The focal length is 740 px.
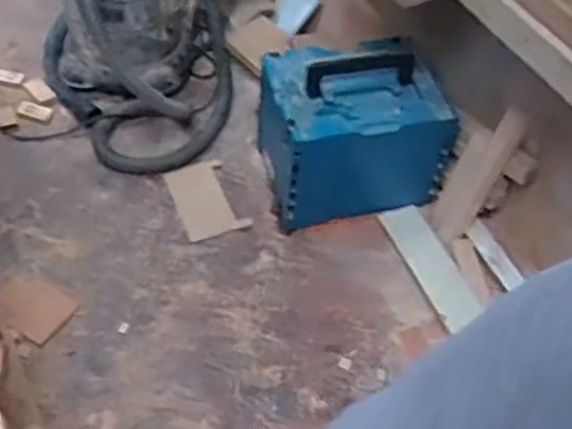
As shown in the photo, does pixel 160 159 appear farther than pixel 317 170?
Yes

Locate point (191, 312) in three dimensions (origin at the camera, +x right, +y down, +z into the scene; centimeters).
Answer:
(-20.7, 21.6, 163.4)

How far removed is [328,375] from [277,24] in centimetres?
116.7

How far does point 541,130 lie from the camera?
161.0 centimetres

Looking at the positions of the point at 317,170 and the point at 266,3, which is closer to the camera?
the point at 317,170

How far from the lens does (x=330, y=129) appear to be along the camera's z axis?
1603 mm

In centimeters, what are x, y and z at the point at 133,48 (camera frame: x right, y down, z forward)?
(-40.1, -43.7, 195.2)

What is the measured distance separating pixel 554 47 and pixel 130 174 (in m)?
1.094

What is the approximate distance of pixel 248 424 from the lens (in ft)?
4.913

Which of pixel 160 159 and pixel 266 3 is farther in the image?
pixel 266 3

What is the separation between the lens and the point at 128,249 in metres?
1.731

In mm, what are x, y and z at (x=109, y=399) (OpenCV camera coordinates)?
(-347, 366, 1474)

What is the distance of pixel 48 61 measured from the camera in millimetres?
2087

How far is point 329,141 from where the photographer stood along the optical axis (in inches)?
63.84

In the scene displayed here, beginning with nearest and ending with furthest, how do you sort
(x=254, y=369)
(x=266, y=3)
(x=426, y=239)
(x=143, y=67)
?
(x=254, y=369), (x=426, y=239), (x=143, y=67), (x=266, y=3)

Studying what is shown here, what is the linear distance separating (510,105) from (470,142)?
0.475ft

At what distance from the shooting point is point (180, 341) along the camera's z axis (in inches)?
62.89

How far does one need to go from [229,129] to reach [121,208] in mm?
408

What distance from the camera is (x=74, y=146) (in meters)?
1.912

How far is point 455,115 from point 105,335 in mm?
901

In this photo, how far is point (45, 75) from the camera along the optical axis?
6.828ft

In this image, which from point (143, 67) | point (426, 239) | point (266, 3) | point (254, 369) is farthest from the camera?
point (266, 3)

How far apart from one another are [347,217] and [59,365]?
2.429ft
